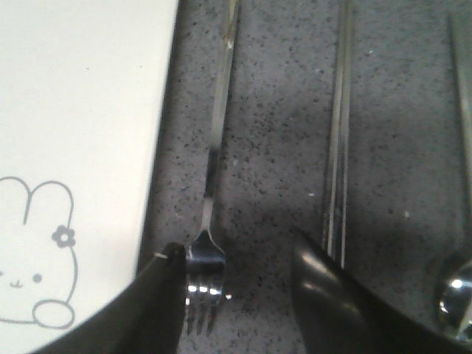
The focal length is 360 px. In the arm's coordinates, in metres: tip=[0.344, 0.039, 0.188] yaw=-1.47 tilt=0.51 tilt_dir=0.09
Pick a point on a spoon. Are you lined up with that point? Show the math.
Spoon: at (455, 292)
Going straight down, the gripper lands at: (241, 250)
Offset right in the image ≈ 0.114 m
Offset up in the image ≈ -0.025 m
Image right, in the arm's axes = (cos(yaw), sin(yaw)) = (cos(-1.47), sin(-1.47)) = (0.101, -0.995)
Image up, in the arm's axes = (-sin(yaw), cos(yaw)) = (0.995, 0.101)
Move = offset right × image right + offset up × image up = 0.114 × (0.101, -0.995) + (-0.025) × (0.995, 0.101) = (-0.013, -0.116) m
Goal = tip + move = (0.344, 0.039) + (-0.013, -0.116) = (0.331, -0.077) m
Distance to move = √((-0.013)² + (-0.116)²) = 0.117 m
Lined up (within 0.02 m)? 0.117 ≥ 0.02, so no
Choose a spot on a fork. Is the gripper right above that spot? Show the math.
Fork: at (214, 162)
Going straight down, the gripper lands at: (241, 250)
Offset right in the image ≈ -0.013 m
Offset up in the image ≈ 0.047 m
Image right, in the arm's axes = (cos(yaw), sin(yaw)) = (cos(-1.47), sin(-1.47)) = (0.101, -0.995)
Image up, in the arm's axes = (-sin(yaw), cos(yaw)) = (0.995, 0.101)
Move = offset right × image right + offset up × image up = -0.013 × (0.101, -0.995) + 0.047 × (0.995, 0.101) = (0.045, 0.018) m
Goal = tip + move = (0.344, 0.039) + (0.045, 0.018) = (0.389, 0.057) m
Distance to move = √(0.045² + 0.018²) = 0.048 m
Lined up (within 0.02 m)? 0.048 ≥ 0.02, so no
